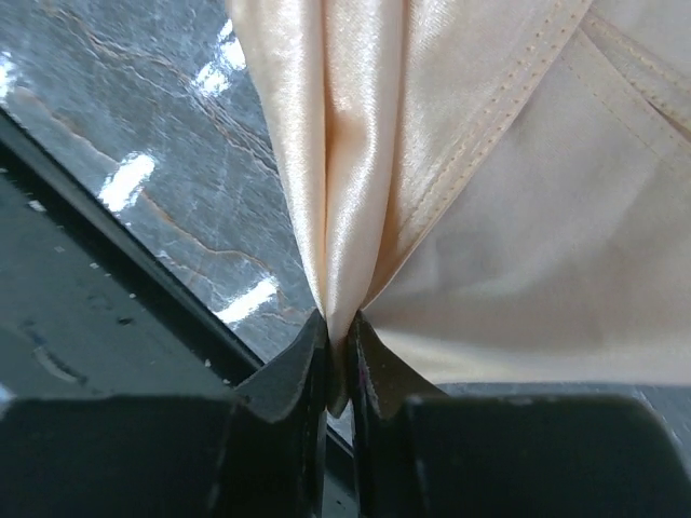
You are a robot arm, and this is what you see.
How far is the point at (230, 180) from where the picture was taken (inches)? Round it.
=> 5 inches
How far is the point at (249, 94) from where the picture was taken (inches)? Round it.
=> 5 inches
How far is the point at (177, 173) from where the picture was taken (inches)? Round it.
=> 6 inches
